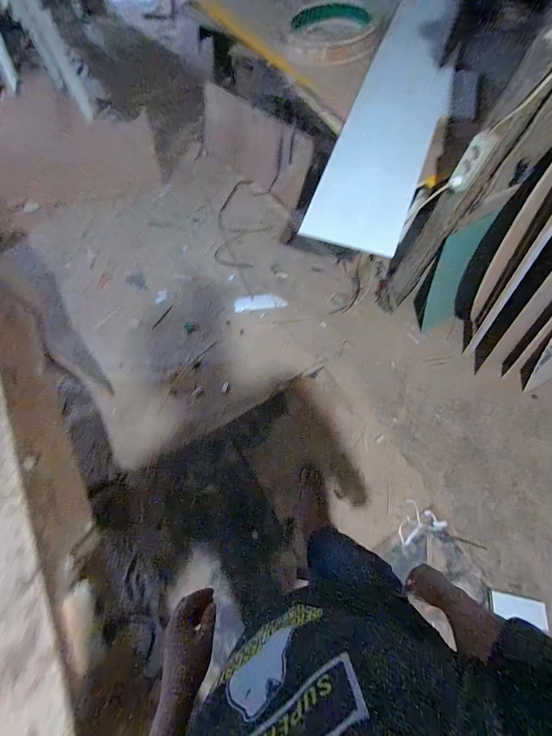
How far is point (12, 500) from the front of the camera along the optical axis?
62.0 centimetres

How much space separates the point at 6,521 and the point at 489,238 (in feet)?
6.34

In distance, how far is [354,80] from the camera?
148.3cm

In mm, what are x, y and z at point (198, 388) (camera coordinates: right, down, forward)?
(-420, 112, 1592)

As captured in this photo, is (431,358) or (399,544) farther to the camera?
(431,358)

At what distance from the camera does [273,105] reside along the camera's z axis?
1.79m

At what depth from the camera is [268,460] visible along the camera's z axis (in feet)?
4.75

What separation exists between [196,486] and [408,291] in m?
1.50

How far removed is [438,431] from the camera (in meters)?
1.47

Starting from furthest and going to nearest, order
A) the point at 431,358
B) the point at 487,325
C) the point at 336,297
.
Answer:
the point at 336,297
the point at 431,358
the point at 487,325

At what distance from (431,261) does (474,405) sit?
2.466 ft

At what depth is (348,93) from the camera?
1509 mm

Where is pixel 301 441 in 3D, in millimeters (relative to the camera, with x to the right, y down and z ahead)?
(128, 370, 1470)

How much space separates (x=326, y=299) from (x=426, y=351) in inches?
26.47

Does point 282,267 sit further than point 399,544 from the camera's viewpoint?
Yes

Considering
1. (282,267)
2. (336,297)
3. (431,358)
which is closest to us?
(431,358)

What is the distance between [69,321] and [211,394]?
39.18 inches

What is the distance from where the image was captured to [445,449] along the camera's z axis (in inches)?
55.97

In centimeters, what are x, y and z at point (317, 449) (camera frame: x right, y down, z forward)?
(20.6, 40.5, 144.9)

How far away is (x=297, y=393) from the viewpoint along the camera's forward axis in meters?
1.55

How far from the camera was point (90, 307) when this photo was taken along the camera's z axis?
1837mm

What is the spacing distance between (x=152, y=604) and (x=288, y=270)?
1.94 metres

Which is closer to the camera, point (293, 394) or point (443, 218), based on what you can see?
point (443, 218)
